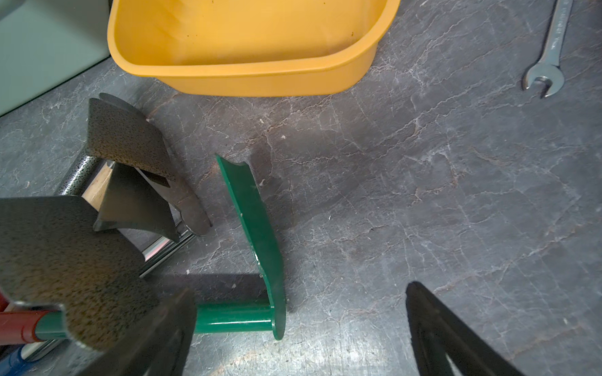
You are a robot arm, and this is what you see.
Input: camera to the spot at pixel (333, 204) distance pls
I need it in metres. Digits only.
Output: 0.207
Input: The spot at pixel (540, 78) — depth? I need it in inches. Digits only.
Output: 7.0
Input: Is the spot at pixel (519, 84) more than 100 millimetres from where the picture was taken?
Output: yes
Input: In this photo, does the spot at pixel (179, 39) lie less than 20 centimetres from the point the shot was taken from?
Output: no
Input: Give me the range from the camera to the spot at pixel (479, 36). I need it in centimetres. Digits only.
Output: 19.2
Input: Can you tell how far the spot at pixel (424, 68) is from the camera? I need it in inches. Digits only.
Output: 7.9
